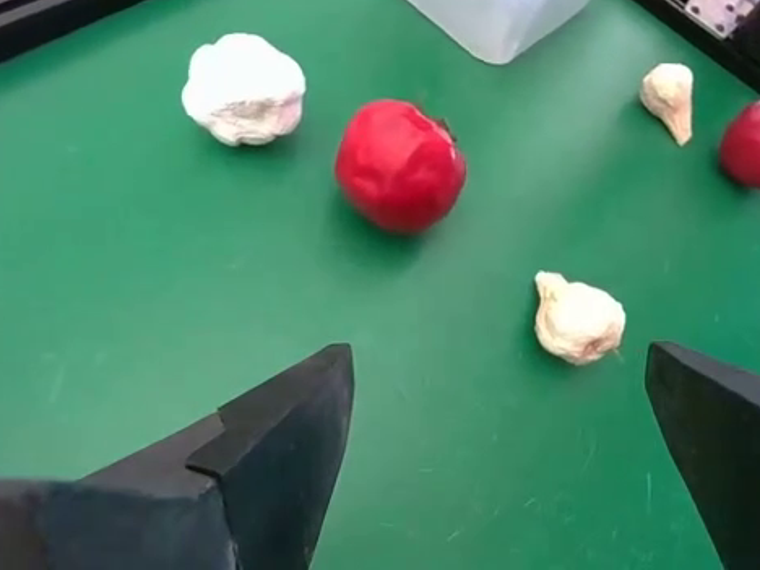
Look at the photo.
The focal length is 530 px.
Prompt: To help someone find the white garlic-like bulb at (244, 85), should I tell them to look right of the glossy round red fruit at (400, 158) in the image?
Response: no

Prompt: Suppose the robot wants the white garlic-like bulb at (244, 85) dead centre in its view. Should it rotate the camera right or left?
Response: left

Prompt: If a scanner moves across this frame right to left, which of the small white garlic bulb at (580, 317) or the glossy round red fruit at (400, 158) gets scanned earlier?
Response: the small white garlic bulb

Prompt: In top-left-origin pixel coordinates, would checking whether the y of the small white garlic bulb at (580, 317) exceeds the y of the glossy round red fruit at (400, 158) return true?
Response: yes

